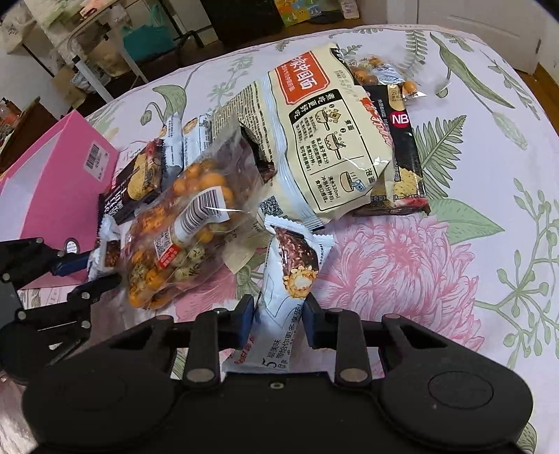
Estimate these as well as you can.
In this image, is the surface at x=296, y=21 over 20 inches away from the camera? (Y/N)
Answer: Y
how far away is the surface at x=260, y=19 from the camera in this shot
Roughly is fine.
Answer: about 42 inches
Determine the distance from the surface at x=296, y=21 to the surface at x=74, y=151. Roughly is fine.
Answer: about 62 inches
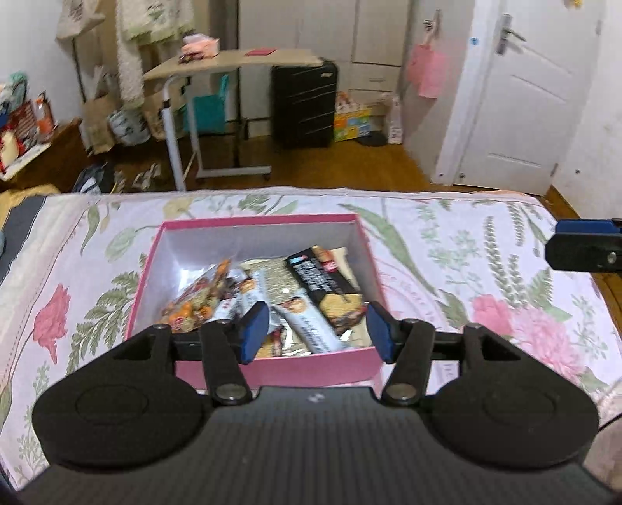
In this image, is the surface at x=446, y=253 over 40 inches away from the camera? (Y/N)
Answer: N
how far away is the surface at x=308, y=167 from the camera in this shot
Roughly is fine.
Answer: about 61 inches
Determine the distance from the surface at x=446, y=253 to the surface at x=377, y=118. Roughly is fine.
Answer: about 62 inches
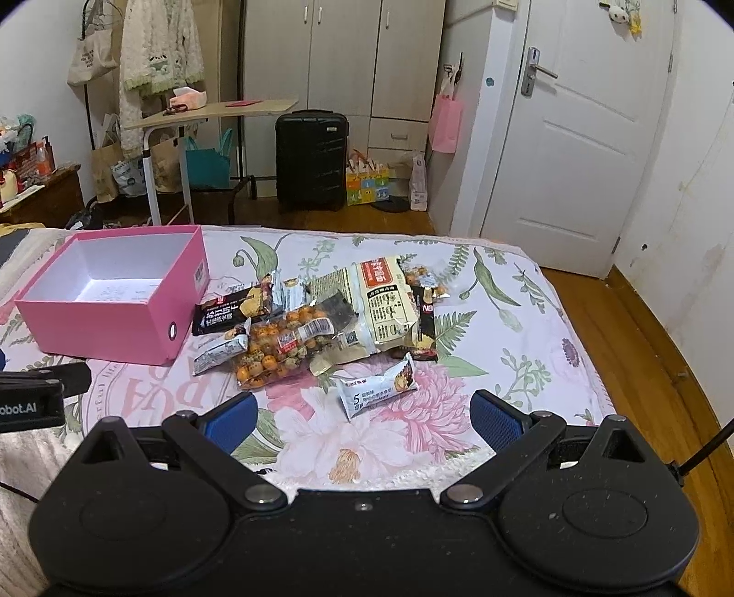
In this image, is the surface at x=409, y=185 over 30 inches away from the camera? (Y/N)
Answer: Y
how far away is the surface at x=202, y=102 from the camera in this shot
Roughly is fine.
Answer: about 40 inches
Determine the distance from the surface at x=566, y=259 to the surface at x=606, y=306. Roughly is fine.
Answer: about 13 inches
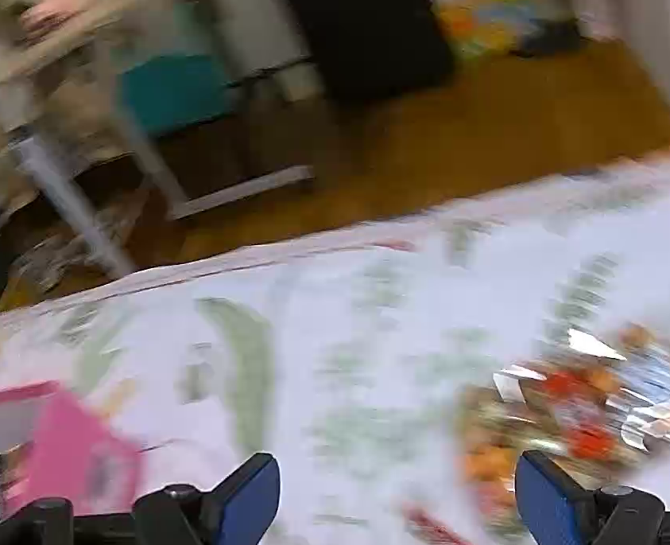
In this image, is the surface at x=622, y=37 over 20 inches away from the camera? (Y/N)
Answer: Y
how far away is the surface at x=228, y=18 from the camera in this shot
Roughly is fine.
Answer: about 62 inches
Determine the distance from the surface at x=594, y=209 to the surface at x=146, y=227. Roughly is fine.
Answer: about 45 inches
